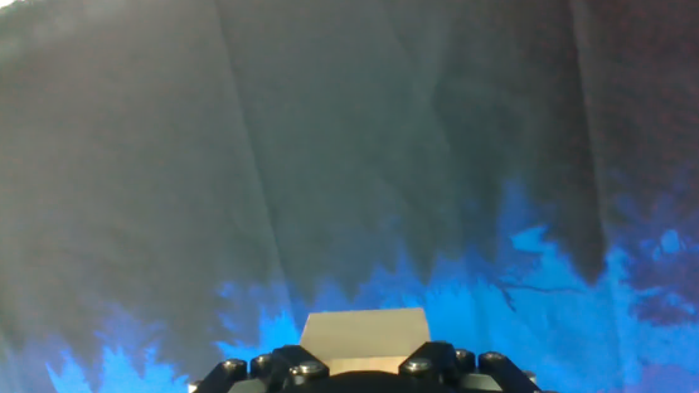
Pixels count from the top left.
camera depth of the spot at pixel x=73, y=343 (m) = 0.427
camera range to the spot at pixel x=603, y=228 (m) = 0.363
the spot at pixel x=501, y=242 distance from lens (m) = 0.374
